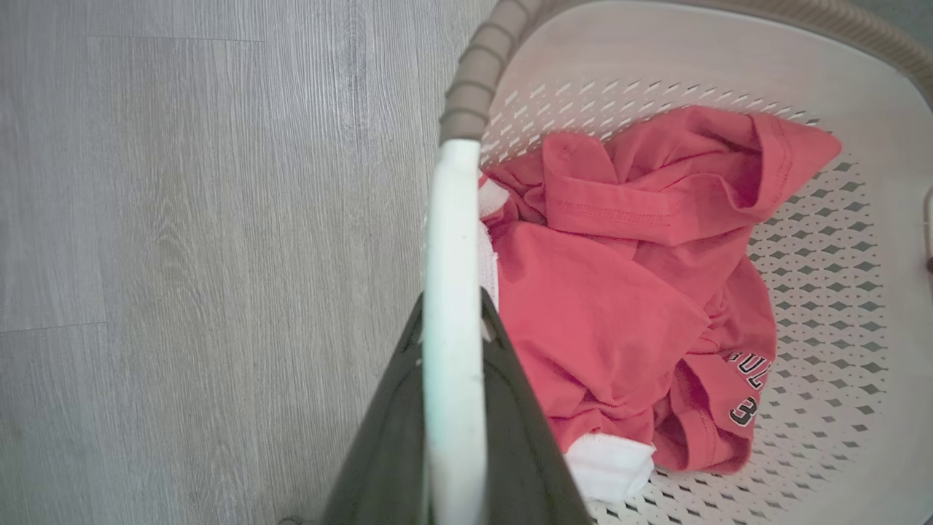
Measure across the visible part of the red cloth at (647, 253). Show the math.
Physical size ≈ 17.2 cm
Edges: (617, 435), (671, 112)
Size in the image = √((671 - 617)² + (435 - 112)²) = 327 px
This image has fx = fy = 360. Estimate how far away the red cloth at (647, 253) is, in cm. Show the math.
Depth = focal length × physical size / size in the image = 360 × 17.2 / 327 = 18.9 cm
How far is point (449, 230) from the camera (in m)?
0.074
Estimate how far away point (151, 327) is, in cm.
38.0
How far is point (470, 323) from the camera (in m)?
0.069
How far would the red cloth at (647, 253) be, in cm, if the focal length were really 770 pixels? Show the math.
Depth = focal length × physical size / size in the image = 770 × 17.2 / 327 = 40.5 cm
